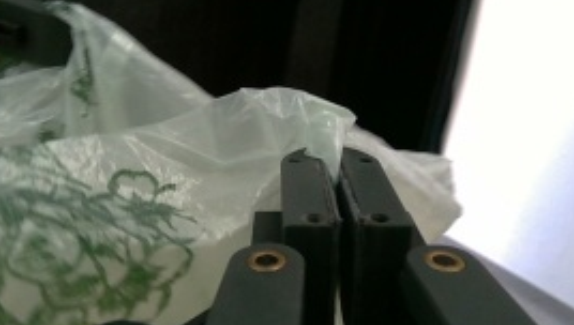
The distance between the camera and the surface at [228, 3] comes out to one hundred thirty-two centimetres.
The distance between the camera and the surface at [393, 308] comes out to eight centimetres.
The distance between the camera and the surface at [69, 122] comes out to twenty centimetres.
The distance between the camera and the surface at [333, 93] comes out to one hundred sixty-two centimetres.
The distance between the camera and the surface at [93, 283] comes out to fourteen centimetres.
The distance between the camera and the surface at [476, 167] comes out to one hundred eighty centimetres.
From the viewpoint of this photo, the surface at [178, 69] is one hundred thirty-one centimetres away.
